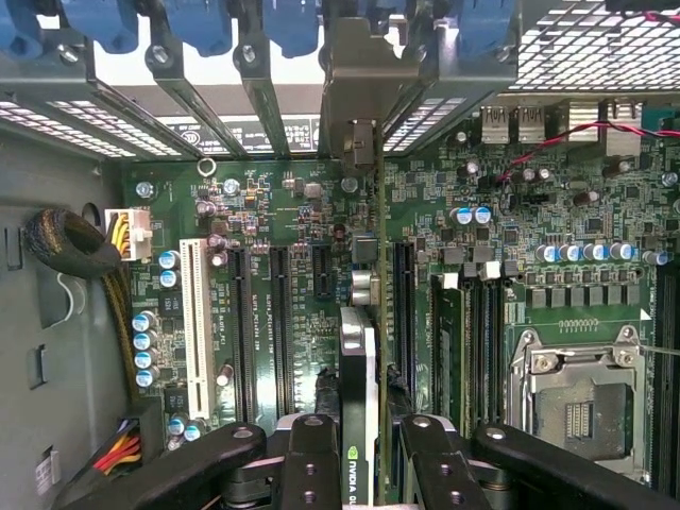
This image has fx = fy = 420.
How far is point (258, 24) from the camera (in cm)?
9.3
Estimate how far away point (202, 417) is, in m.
0.20
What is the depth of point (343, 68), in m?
0.10
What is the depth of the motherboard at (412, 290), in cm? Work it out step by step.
Real span ≈ 27.6 cm
Endpoints: (131, 270), (657, 308)
Apparent span = √((657 - 131)² + (308 - 270)²) = 527 px
Distance = focal length × real span / apparent span = 420 × 27.6 / 527 = 22.0 cm
